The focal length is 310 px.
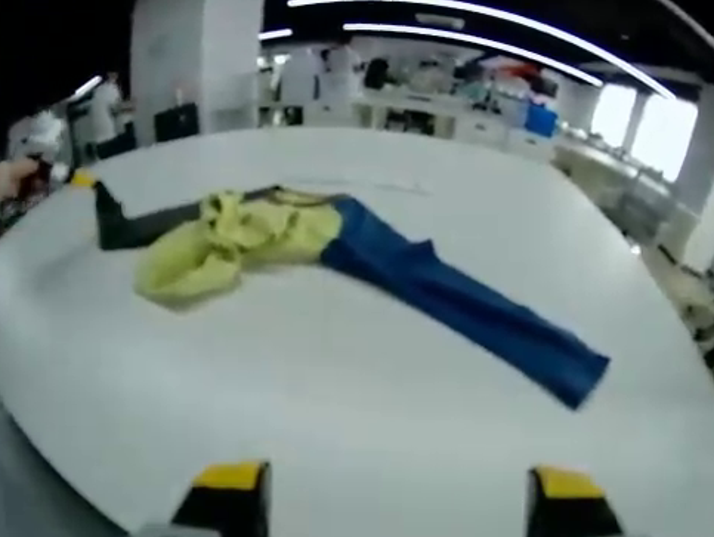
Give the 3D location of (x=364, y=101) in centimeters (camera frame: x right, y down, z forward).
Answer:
(2.3, -141.9, 234.5)

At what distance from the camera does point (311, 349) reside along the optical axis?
0.251m

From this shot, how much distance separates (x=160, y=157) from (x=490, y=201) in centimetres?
109.9

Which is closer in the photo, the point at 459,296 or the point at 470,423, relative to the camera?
the point at 470,423

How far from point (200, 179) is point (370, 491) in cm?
70.1

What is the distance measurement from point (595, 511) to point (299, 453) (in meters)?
0.177

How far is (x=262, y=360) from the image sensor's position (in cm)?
24.1

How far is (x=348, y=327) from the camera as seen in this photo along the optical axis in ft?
0.892

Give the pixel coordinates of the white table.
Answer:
(351, 385)

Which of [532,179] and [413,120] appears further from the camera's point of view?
[413,120]

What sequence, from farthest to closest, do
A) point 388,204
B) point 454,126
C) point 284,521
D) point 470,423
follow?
1. point 454,126
2. point 388,204
3. point 470,423
4. point 284,521

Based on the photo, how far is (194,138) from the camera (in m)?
1.154

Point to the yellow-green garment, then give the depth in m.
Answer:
(226,244), 0.326 m

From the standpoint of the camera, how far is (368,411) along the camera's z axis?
20.3 centimetres

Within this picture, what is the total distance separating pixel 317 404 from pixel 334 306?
10.6 centimetres

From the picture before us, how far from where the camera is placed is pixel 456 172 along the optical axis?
2.228 ft

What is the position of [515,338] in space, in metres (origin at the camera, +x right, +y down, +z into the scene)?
(0.150, 0.063, 0.261)

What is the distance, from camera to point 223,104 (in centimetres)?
250.7

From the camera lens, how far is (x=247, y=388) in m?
0.217
